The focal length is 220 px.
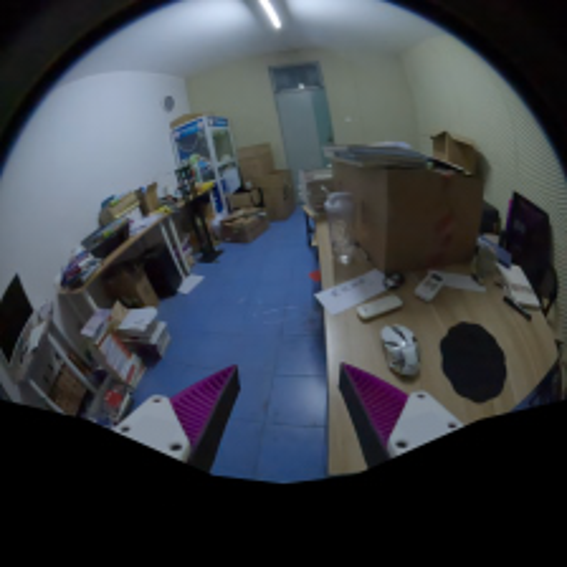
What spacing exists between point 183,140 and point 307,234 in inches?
95.54

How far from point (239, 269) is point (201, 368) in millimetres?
1177

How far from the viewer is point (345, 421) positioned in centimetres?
30.6

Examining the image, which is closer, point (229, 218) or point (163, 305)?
point (163, 305)

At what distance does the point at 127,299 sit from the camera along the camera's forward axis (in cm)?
169.5

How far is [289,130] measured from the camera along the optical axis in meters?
3.078

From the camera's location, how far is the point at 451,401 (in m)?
0.266

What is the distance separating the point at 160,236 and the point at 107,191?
93.1 centimetres

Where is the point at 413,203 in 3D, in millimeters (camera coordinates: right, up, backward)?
(332, 202, -469)

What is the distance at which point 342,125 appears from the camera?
9.507ft

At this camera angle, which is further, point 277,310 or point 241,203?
point 241,203

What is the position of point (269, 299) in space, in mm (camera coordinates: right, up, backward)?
(-115, -136, -1768)

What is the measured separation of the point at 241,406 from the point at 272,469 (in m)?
0.410

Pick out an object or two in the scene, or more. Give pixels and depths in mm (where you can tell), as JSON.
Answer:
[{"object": "grey door", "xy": [305, 115], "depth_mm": 2890}, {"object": "mouse", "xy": [401, 348], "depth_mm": 357}, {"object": "ceiling strip light", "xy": [269, 13]}, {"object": "round mat", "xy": [474, 360]}, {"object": "desk", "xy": [355, 348], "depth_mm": 429}]

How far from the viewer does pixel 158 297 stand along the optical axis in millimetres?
2054

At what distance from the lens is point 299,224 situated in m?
2.971

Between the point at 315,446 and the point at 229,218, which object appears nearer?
the point at 315,446

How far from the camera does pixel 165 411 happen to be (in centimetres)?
8.1
